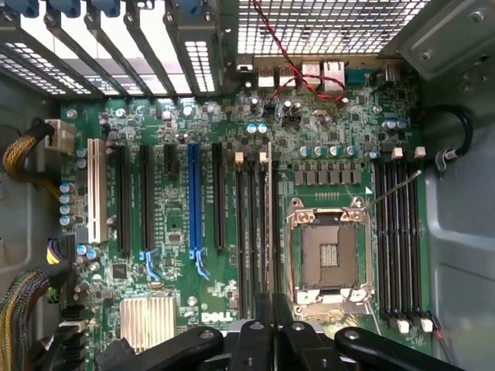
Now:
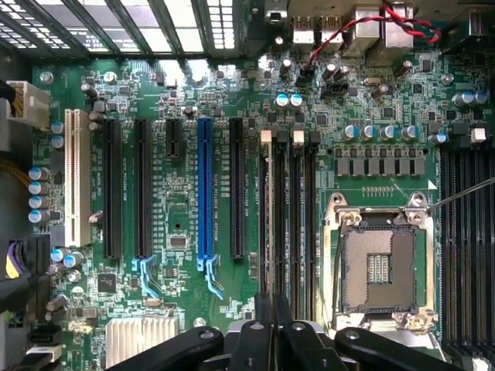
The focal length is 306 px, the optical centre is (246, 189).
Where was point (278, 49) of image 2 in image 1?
[248, 89]
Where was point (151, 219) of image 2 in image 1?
[154, 221]
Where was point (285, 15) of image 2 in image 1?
[250, 68]
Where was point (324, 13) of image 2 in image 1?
[280, 65]
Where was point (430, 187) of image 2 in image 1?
[367, 192]
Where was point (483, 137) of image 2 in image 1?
[401, 154]
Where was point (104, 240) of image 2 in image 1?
[118, 237]
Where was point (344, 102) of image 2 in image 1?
[300, 128]
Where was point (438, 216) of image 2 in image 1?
[373, 214]
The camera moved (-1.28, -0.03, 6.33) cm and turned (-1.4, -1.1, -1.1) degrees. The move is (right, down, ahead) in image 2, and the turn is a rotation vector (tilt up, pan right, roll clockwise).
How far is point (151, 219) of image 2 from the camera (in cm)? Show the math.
In image 1: (154, 221)
Lens distortion: small
With the camera's turn undone = (154, 221) rotated by (1.4, 1.1, 1.1) degrees = (160, 212)
Parallax in x = 160 - 151 = 9 px, too small to triangulate
Depth: about 20.1 cm
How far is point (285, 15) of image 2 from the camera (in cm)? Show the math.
In image 1: (250, 68)
Lens distortion: small
With the camera's turn undone = (250, 68) rotated by (1.4, 1.1, 1.1) degrees = (258, 59)
Parallax in y = 59 - 15 = 44 px
Pixels from centre = 59 - 189 = -130 px
Depth = (focal length * move down - pixels from centre * move ahead) / parallax = (306 * (-0.03) - (-130) * 6.33) / 44 = (-9.18 - (-822.9)) / 44 = 813.72 / 44 = 18.5 cm
